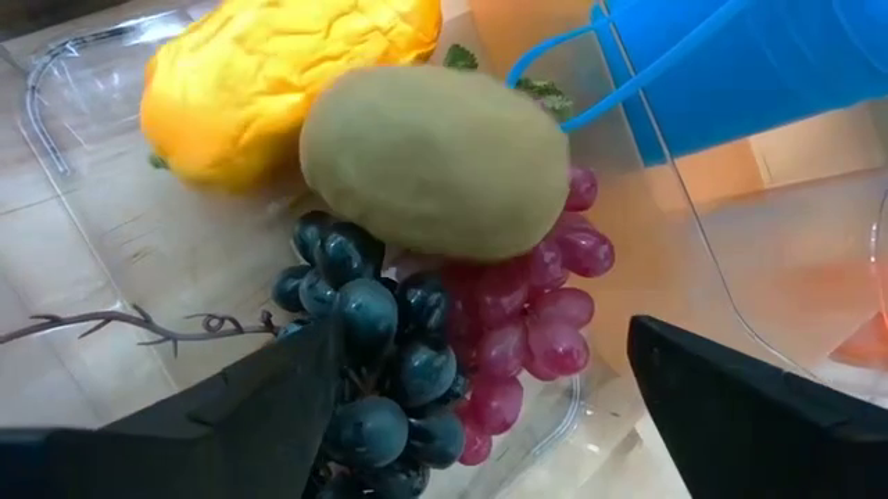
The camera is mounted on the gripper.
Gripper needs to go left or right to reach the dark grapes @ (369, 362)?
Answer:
Looks like left.
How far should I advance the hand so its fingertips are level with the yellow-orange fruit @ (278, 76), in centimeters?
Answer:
It's 3.9 centimeters.
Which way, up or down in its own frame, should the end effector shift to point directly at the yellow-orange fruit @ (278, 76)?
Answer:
Shift up.
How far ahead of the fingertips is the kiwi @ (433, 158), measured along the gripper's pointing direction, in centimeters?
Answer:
Looks like 1.1 centimeters.
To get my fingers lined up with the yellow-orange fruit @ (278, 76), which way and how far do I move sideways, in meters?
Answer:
0.058 meters left.
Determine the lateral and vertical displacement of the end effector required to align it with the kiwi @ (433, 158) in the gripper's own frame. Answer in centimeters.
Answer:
It's 1.4 centimeters left and 4.0 centimeters up.
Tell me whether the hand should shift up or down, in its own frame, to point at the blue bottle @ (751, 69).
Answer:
The gripper should go up.
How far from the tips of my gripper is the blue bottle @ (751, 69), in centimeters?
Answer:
10.3 centimeters from the fingertips.
